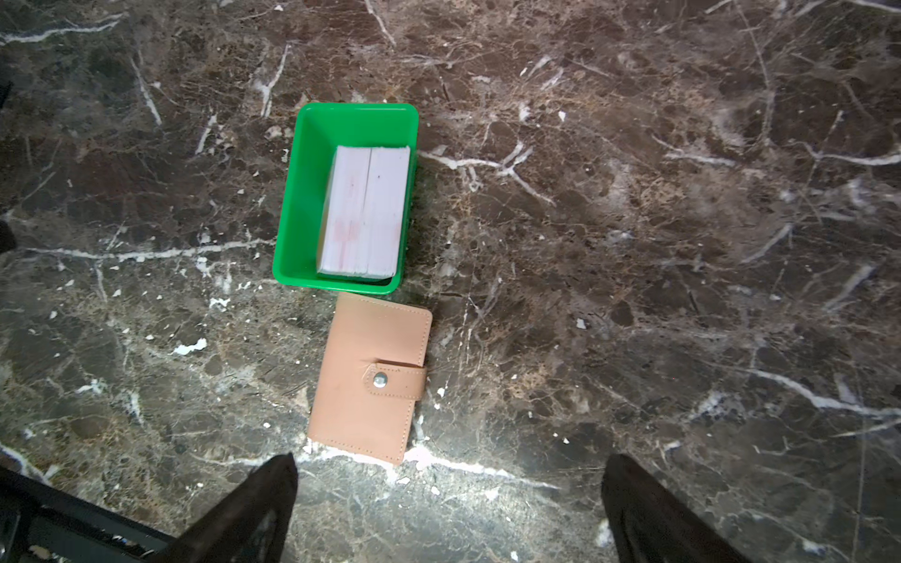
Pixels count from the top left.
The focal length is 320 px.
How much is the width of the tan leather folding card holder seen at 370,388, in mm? 79 mm.
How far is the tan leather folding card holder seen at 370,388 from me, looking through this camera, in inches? 8.9 in.
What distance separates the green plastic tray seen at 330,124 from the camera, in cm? 24.6 cm.
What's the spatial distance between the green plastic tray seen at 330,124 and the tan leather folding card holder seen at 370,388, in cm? 19.1 cm.
